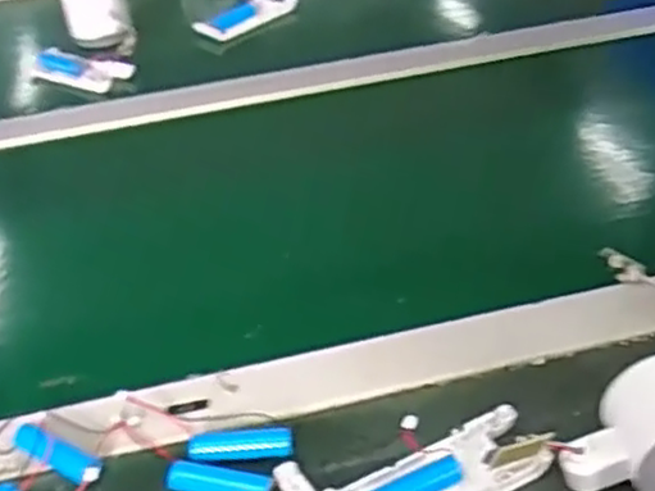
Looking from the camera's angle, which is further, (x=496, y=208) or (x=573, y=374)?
(x=496, y=208)

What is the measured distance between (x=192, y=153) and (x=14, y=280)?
20.2 cm

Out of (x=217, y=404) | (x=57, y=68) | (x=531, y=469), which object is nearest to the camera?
(x=531, y=469)

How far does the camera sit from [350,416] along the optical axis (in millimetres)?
441

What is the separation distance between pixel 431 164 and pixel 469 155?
0.04m

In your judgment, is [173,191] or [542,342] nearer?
[542,342]

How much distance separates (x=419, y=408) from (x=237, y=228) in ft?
1.53

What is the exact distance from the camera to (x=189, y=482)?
40.3cm

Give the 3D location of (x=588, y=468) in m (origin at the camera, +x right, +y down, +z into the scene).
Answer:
(0.119, 0.101, 0.377)

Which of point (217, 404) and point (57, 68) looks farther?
point (57, 68)

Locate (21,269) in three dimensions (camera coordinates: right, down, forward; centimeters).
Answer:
(-27.8, 2.2, 76.4)

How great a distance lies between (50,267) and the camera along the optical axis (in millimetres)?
776

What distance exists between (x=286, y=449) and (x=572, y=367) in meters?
0.16

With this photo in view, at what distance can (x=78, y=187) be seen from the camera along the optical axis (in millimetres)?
767

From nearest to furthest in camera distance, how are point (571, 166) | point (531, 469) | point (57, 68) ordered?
point (531, 469), point (57, 68), point (571, 166)

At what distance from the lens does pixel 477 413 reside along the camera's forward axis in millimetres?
428

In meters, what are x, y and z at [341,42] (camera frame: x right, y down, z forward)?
(0.019, -0.279, 1.154)

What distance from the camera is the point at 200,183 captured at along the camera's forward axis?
0.84m

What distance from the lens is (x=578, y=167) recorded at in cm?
88.1

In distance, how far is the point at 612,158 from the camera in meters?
0.86

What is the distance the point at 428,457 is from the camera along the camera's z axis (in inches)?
16.05

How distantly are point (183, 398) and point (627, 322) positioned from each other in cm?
25.3

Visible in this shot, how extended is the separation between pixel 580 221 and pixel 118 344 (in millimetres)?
499
